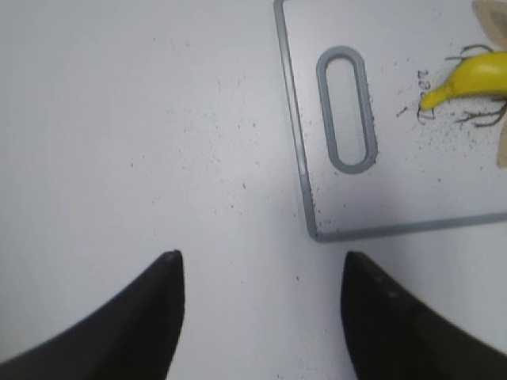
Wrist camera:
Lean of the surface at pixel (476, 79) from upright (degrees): 63
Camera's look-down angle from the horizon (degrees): 80
